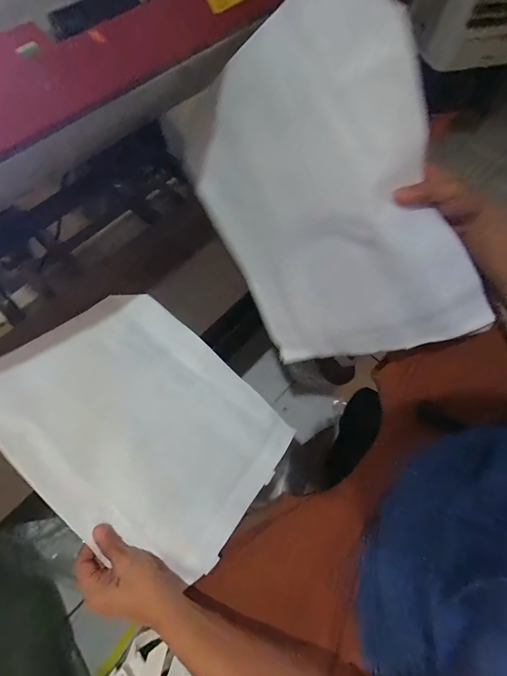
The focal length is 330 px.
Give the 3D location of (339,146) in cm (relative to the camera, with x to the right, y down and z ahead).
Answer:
(9.6, -21.5, 36.2)

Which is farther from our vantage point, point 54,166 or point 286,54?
point 54,166

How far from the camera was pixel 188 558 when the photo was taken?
1.493 ft

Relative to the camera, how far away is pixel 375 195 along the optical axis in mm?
383

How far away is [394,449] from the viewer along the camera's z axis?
525 millimetres

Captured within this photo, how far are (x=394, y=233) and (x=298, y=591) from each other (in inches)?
19.69

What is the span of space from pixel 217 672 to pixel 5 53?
933 millimetres

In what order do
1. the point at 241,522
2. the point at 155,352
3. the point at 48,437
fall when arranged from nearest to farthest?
the point at 48,437
the point at 241,522
the point at 155,352

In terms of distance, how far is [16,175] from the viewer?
77.5cm

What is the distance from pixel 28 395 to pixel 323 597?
1.663 ft

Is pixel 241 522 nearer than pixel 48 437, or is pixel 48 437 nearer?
pixel 48 437

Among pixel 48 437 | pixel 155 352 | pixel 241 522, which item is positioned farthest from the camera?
pixel 155 352

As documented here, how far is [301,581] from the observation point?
490mm

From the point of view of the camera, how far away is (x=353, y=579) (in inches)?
19.34

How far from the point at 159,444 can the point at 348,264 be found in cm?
39.6

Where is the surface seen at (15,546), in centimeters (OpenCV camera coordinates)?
(-58.1, 50.7, 81.6)

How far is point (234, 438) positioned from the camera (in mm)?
557

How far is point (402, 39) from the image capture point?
280 millimetres

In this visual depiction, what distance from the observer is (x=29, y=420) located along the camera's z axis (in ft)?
1.520

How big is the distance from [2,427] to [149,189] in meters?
0.657

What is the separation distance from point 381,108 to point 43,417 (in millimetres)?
589

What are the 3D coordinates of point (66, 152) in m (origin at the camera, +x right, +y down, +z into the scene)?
(-0.456, -0.452, 0.772)

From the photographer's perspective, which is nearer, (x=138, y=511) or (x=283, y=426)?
(x=138, y=511)
